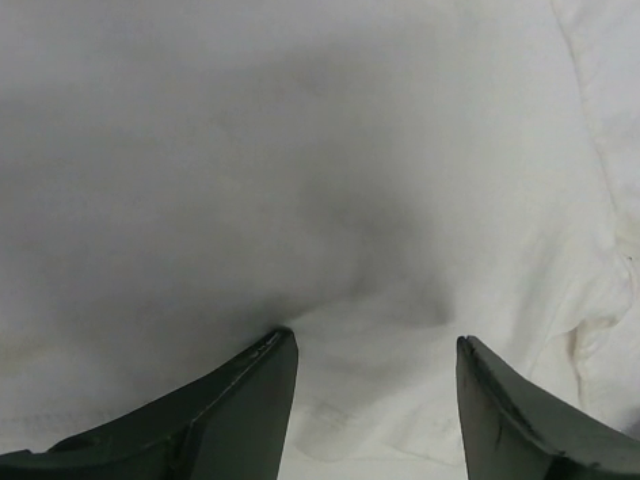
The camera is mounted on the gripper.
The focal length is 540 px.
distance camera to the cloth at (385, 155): 13 cm.
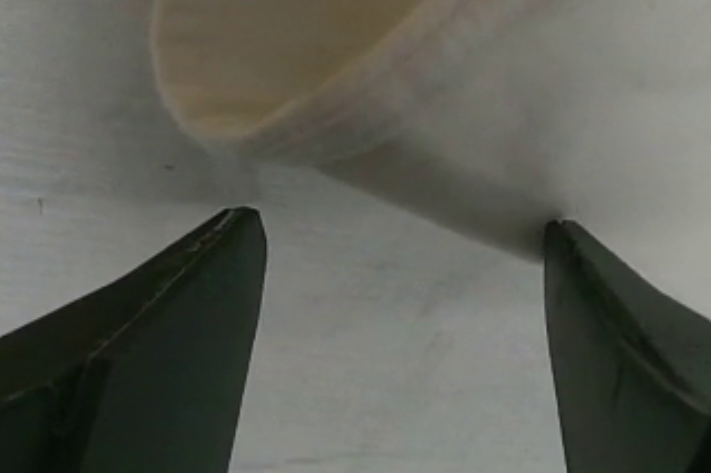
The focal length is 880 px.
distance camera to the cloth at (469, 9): 12 cm.
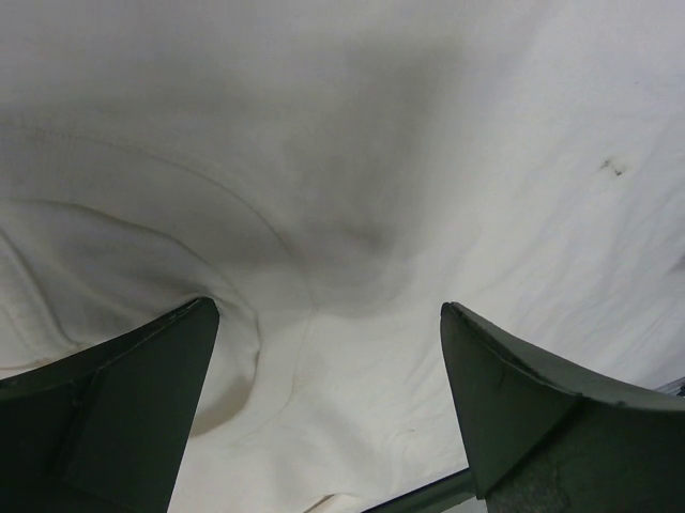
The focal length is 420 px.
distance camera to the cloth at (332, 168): 13 cm.
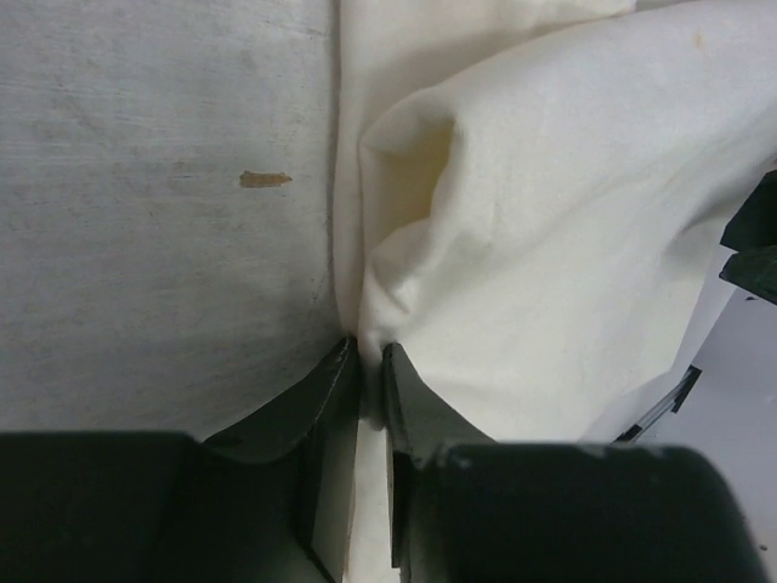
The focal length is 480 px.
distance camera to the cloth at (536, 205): 13 cm.
